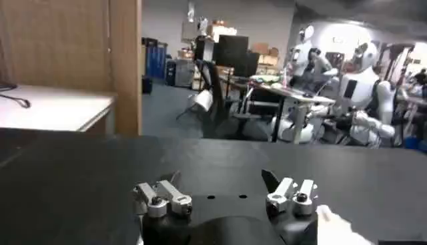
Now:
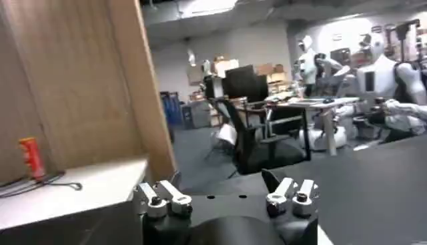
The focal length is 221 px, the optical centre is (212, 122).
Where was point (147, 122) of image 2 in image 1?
[121, 61]
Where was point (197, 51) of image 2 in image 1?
[198, 7]
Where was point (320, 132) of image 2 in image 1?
[291, 123]
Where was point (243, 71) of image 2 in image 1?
[237, 42]
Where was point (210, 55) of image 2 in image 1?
[210, 16]
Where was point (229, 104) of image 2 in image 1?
[213, 70]
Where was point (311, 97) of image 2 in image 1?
[294, 88]
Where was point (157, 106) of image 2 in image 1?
[136, 47]
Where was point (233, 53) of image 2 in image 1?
[234, 21]
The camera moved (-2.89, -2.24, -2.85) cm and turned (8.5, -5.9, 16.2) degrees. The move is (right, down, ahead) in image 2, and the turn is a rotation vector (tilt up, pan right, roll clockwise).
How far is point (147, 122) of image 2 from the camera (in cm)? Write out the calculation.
Same point in image 1: (121, 61)
Lens distortion: small
With the camera's turn undone = (121, 61) rotated by (-8.5, 5.9, -16.2) degrees = (140, 119)
Parallax in x = 140 - 147 = -7 px, too small to triangulate
Depth ~ 123.2 cm
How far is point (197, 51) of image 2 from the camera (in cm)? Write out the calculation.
Same point in image 1: (198, 7)
Lens distortion: small
With the camera's turn undone = (198, 7) rotated by (-8.5, 5.9, -16.2) degrees = (196, 51)
Parallax in x = 196 - 197 = -1 px, too small to triangulate
Depth ~ 605.2 cm
